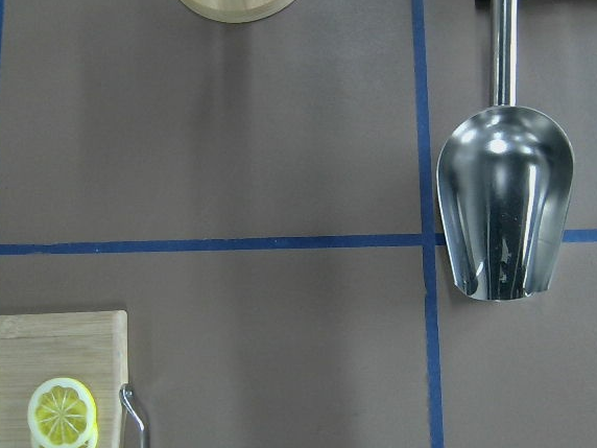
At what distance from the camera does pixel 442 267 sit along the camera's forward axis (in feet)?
1.29

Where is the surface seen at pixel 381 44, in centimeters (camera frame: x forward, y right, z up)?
(41.5, 7.2, 15.6)

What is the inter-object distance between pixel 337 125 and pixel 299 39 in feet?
0.29

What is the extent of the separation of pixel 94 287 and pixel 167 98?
182mm

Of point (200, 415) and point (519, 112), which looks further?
point (200, 415)

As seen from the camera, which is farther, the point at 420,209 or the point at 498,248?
the point at 420,209

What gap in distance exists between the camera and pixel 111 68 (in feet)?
1.47

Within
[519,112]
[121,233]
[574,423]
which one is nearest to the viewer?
[519,112]

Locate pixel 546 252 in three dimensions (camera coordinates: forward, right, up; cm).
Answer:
(35.5, 18.3, -2.1)

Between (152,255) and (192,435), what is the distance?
156 millimetres

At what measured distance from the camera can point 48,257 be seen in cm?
44.0

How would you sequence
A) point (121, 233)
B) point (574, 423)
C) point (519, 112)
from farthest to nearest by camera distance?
1. point (121, 233)
2. point (574, 423)
3. point (519, 112)

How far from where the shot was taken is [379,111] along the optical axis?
0.41 meters

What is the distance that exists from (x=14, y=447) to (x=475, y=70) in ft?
1.64

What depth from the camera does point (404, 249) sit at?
1.305 ft

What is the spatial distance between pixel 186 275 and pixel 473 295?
23.7 cm

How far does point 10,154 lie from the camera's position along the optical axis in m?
0.46

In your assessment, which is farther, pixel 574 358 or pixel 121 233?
pixel 121 233

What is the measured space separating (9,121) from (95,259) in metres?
0.16

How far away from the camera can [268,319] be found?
40.8 cm

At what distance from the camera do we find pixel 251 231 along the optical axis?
1.368 feet

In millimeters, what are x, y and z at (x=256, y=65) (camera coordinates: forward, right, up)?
(429, -38, 142)

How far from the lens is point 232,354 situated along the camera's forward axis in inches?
16.13
